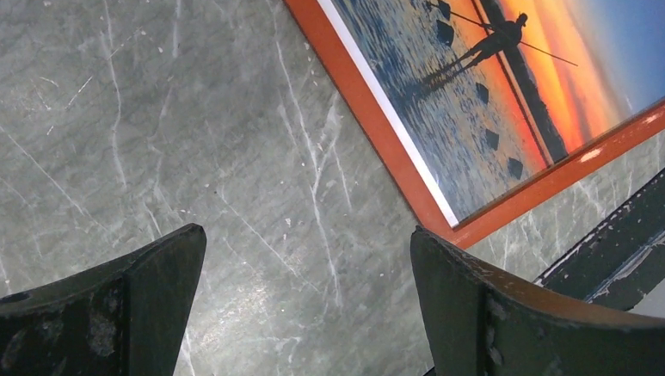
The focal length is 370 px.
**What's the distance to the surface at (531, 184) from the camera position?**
roughly 34.3 cm

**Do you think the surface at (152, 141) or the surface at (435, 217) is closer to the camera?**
the surface at (152, 141)

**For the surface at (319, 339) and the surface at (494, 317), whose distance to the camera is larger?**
the surface at (319, 339)

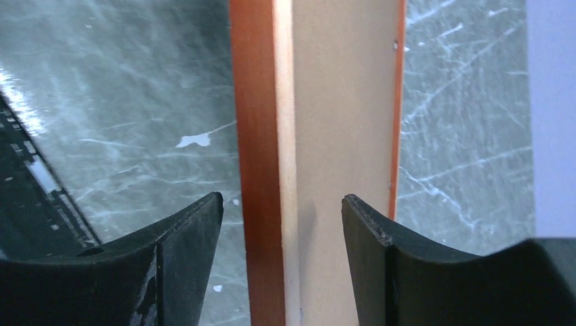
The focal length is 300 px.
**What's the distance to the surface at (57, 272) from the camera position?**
roughly 4.6 cm

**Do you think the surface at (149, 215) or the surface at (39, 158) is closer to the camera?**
the surface at (39, 158)

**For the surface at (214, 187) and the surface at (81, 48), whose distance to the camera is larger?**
the surface at (214, 187)

